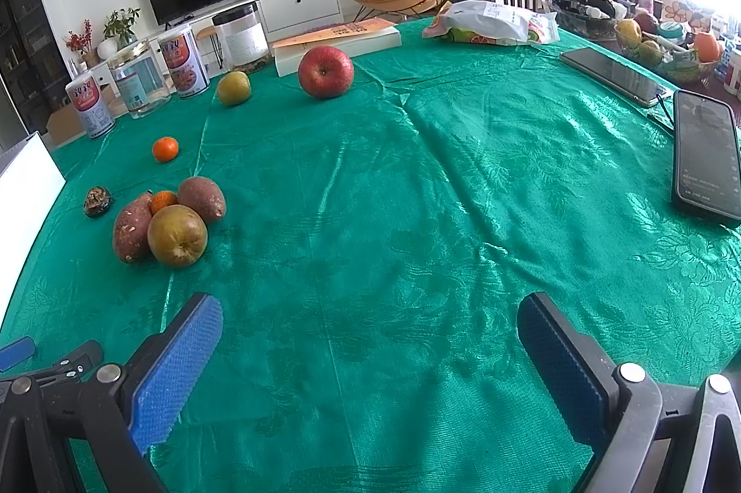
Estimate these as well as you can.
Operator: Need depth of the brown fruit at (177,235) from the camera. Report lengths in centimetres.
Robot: 24.1 centimetres
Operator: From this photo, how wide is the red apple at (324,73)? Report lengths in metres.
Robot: 0.067 metres
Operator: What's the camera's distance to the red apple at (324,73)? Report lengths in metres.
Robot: 0.414 metres
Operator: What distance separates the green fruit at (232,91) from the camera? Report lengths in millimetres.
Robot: 471 millimetres
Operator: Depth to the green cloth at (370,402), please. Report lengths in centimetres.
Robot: 16.6 centimetres
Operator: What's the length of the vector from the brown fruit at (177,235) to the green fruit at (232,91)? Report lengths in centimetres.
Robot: 29.2 centimetres
